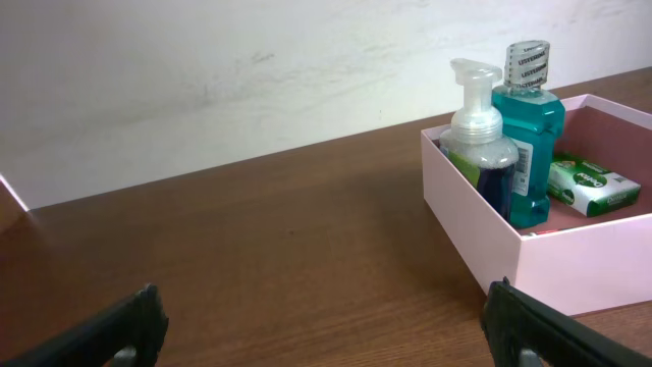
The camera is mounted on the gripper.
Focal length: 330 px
The gripper's remaining advance to be level with the blue mouthwash bottle @ (x=531, y=107) is 20.8cm.
The forward distance from the fingertips along the gripper's axis to the pale pump bottle @ (x=481, y=152) is 19.6cm.
Along the gripper's pointing direction, the green Dettol soap box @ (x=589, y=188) lies ahead of the fingertips by 22.2cm.
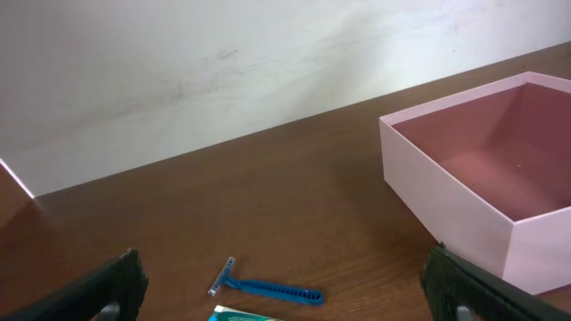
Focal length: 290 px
The gripper's remaining advance to be level with the blue razor is 11.6cm.
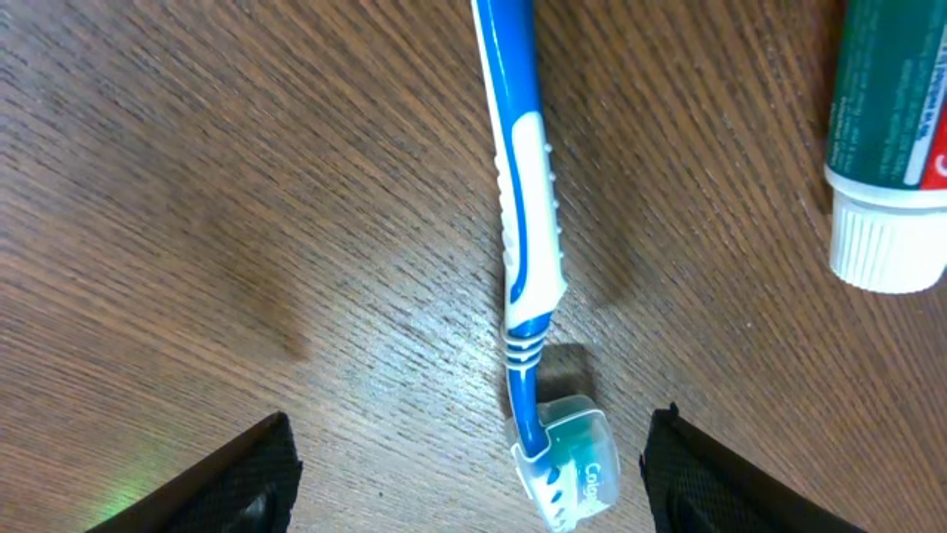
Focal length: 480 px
The gripper's remaining advance to be level with the blue toothbrush is 1.0cm.
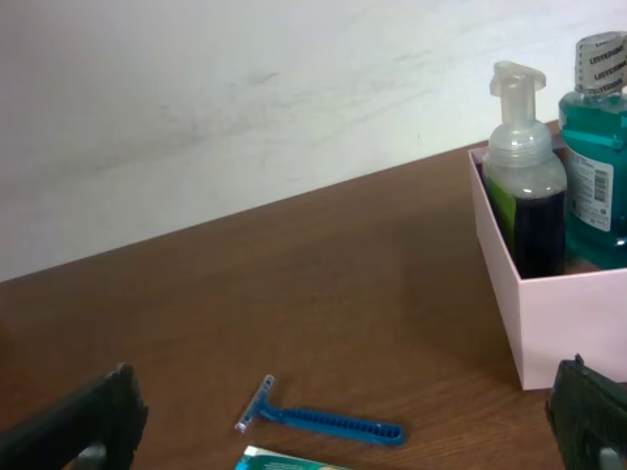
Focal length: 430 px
The gripper's remaining advance to be level with the teal mouthwash bottle @ (x=605, y=118) is 21.3cm.
